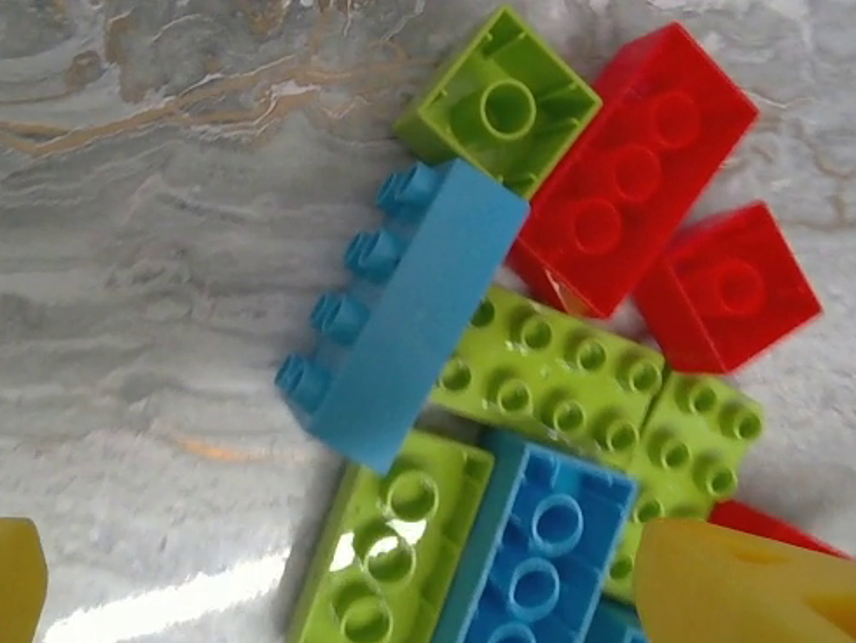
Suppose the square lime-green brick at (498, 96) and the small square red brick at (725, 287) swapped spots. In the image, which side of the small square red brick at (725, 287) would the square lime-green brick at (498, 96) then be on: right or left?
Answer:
right
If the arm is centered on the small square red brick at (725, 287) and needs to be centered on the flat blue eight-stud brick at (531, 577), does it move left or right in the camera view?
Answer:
left
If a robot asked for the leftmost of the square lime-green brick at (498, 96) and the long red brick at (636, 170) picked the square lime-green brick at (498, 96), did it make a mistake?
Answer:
no
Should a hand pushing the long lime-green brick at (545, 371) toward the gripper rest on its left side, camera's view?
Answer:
no
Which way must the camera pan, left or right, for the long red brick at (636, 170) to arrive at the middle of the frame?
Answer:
right
